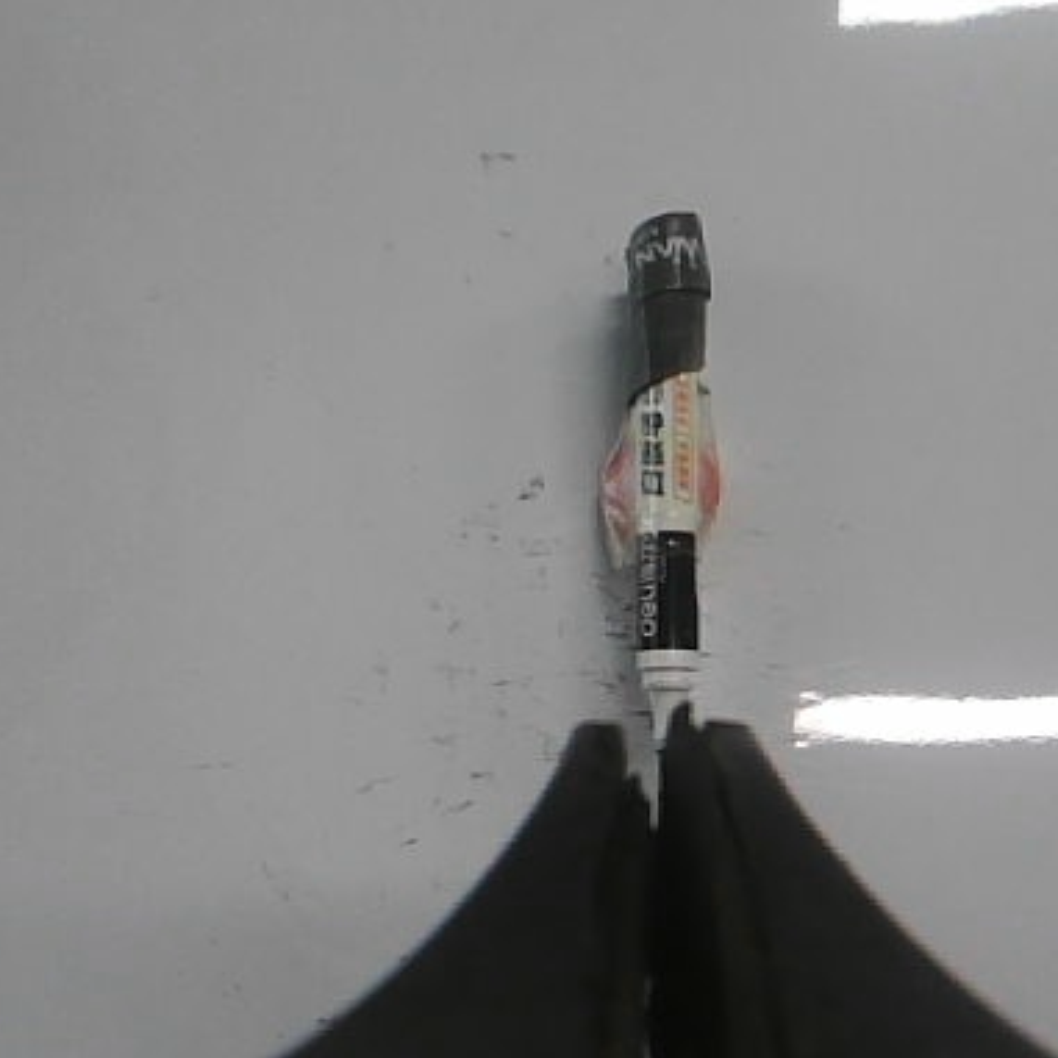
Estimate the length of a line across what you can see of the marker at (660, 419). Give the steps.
Real size ≈ 12.6 cm
Endpoints: (660, 215), (660, 740)
Size in the image = 740 - 215 = 525 px
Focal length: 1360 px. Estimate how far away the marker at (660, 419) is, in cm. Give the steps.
Distance from the camera = focal length · real size / size in the image = 1360 · 12.6 / 525 = 32.6 cm
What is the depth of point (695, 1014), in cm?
9.6
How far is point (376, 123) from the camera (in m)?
0.37
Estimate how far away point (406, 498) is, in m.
0.35
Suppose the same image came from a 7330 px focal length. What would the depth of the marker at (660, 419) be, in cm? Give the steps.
Distance from the camera = focal length · real size / size in the image = 7330 · 12.6 / 525 = 175.9 cm
